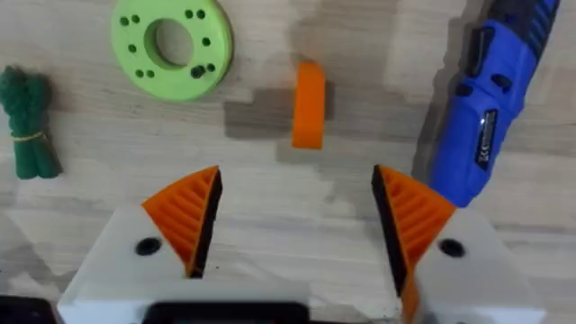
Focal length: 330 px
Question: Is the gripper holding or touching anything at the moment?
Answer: Nothing at all

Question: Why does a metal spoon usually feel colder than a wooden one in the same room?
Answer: Metal conducts heat away from your hand faster than wood does.

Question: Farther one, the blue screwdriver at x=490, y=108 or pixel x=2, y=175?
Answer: pixel x=2, y=175

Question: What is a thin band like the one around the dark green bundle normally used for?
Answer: Holding things together

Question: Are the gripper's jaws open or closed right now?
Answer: The gripper is open.

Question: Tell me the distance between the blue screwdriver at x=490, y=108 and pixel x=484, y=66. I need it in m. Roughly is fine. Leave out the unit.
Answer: 0.03

